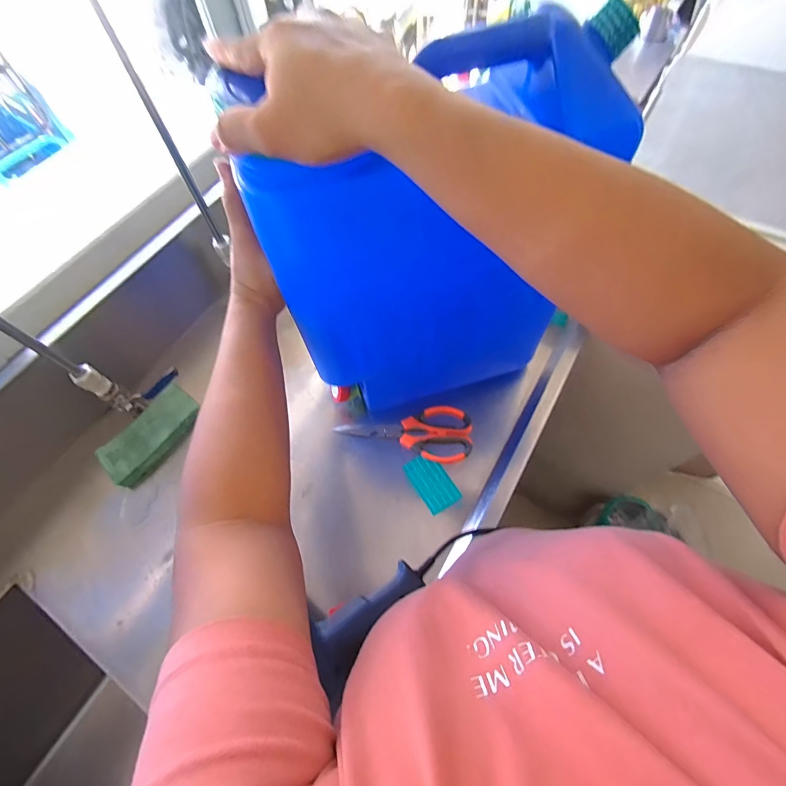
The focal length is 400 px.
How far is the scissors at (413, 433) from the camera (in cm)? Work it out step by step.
Edge pixels: (334, 431), (472, 431)
Actual span across the line of sight: about 20.5 cm
Span in the image = 472 - 334 = 138 px
Depth = focal length * actual span / span in the image = 400 * 20.5 / 138 = 59.4 cm
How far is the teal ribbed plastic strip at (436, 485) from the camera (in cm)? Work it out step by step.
Edge pixels: (414, 458), (449, 507)
Actual span across the line of sight: about 8.4 cm
Span in the image = sqrt((449 - 414)^2 + (507 - 458)^2) = 60 px
Depth = focal length * actual span / span in the image = 400 * 8.4 / 60 = 56.0 cm
